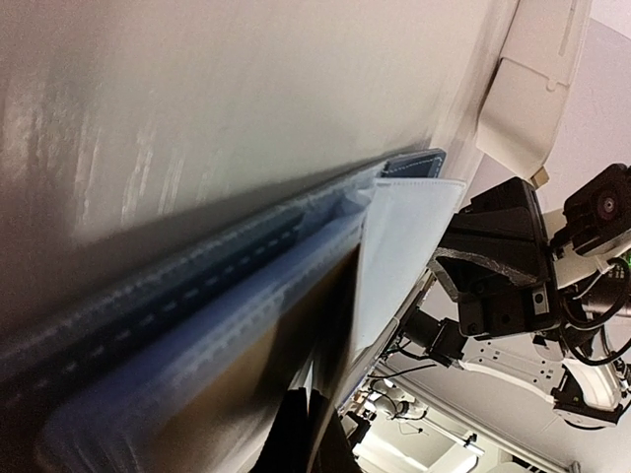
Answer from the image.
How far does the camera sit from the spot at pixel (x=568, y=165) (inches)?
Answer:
Roughly 23.0 in.
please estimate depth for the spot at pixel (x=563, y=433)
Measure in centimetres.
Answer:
Roughly 61.6 cm.
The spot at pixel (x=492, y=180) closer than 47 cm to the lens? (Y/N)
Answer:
N.
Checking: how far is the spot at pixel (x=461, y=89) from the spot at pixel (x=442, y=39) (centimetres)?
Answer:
Roughly 6.6 cm.
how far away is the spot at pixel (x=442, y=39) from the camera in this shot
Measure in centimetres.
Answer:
Roughly 8.4 cm.
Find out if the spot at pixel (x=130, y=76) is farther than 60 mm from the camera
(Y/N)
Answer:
N.
